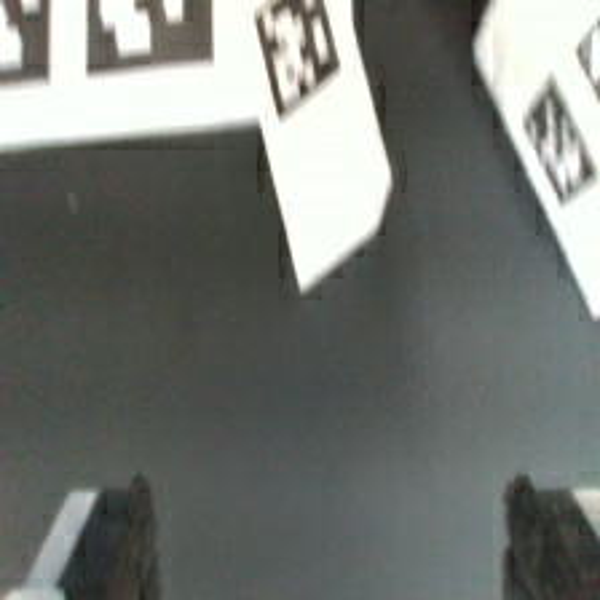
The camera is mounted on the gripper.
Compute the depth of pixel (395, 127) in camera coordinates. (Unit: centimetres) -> 14.9 cm
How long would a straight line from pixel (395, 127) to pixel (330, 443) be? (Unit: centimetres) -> 6.6 cm
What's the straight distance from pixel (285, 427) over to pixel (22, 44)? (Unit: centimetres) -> 12.6 cm
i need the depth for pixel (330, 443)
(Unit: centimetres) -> 14.1 cm
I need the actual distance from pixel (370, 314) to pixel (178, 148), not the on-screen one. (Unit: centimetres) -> 7.6 cm
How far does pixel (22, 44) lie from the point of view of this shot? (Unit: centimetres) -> 15.7 cm
